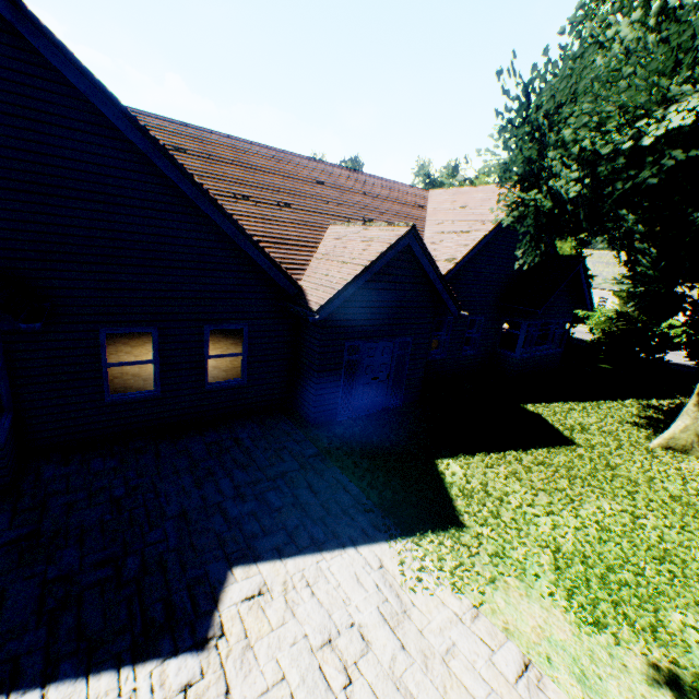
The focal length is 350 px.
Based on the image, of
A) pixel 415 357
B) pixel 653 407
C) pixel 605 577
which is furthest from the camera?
pixel 653 407

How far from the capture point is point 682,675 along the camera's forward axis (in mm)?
4355

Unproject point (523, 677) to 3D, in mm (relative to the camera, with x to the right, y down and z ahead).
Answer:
(2064, 3888, 4141)

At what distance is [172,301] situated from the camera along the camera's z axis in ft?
25.0

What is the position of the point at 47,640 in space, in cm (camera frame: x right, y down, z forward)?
(-344, 331, 398)

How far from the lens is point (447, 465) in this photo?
8.19 meters

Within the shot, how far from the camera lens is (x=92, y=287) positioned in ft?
22.1

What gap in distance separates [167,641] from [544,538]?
608 cm

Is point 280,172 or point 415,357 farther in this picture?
point 280,172

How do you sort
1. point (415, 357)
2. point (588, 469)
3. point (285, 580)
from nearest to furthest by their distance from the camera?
point (285, 580) → point (588, 469) → point (415, 357)

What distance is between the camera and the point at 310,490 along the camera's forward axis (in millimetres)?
6875

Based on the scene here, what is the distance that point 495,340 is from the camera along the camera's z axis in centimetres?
1561

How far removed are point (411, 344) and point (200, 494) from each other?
6931 millimetres

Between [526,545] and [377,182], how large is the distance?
14.2 meters

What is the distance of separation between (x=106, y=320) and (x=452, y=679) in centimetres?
808

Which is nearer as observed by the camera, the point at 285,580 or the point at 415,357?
the point at 285,580

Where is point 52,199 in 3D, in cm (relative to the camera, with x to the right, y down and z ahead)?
(-516, -261, 608)

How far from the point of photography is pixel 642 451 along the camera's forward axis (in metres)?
9.80

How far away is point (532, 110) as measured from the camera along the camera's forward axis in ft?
19.2

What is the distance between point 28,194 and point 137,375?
6.55 meters

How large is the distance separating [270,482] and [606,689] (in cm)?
560

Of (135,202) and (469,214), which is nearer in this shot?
(135,202)

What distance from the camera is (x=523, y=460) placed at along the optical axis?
29.0 feet
